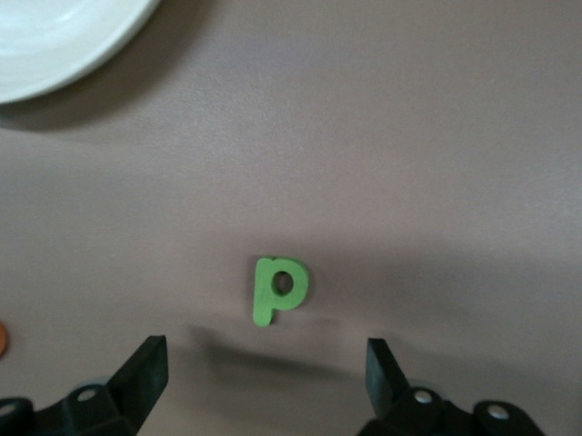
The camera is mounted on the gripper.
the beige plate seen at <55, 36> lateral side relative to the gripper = left
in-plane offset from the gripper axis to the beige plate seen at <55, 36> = left 0.099 meters, then up 0.143 meters
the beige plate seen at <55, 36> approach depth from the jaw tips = 0.014 meters
